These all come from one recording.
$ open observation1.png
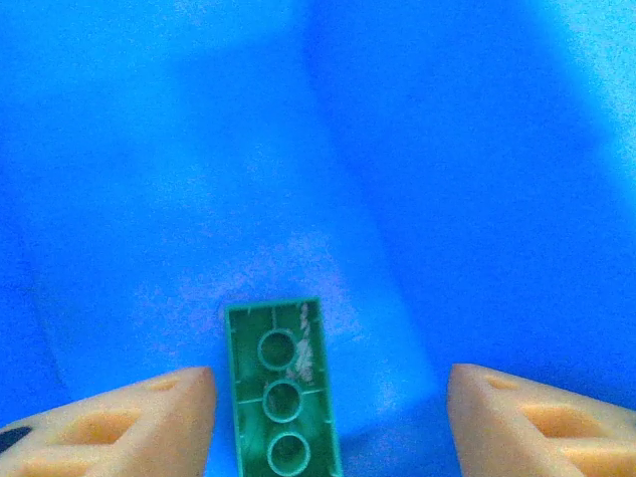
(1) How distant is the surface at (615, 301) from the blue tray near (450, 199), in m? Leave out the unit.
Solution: 0.045
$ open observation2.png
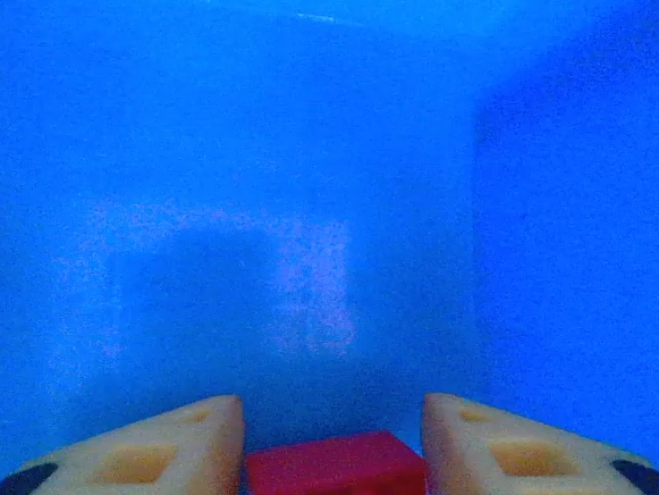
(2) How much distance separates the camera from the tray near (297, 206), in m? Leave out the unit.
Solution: 0.104
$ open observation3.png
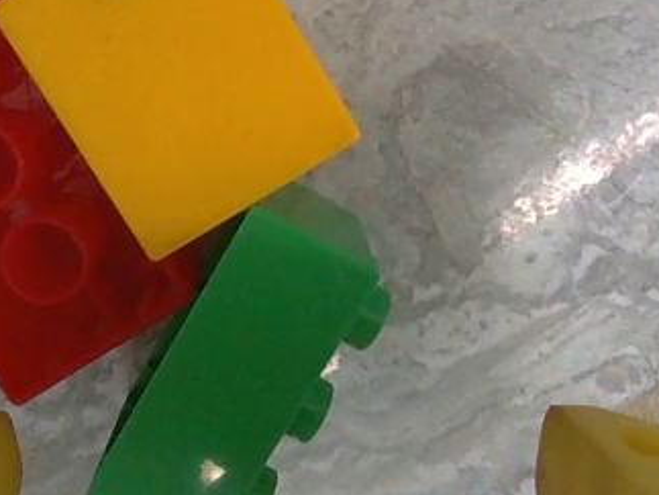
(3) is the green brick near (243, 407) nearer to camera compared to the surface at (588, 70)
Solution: yep
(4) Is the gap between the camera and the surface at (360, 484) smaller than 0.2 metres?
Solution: yep
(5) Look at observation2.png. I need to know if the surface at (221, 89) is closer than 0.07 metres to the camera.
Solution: nope
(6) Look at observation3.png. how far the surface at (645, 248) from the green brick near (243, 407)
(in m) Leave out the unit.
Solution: 0.075
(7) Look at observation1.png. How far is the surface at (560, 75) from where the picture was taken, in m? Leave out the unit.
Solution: 0.063
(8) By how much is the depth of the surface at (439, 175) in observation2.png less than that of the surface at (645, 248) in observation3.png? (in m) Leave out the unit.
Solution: 0.026
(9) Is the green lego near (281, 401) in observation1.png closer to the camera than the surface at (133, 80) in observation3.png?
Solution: nope
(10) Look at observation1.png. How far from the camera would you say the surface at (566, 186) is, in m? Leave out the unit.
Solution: 0.069
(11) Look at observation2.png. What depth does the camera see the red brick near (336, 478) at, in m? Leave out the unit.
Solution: 0.080
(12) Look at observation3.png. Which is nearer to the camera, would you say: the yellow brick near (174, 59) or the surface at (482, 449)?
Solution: yellow brick near (174, 59)
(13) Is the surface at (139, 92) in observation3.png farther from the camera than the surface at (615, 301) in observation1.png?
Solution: yep
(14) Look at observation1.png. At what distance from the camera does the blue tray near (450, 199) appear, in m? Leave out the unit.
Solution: 0.104
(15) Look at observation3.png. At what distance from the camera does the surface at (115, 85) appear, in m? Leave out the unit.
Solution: 0.096
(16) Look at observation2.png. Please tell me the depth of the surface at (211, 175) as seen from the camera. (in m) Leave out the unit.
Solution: 0.099
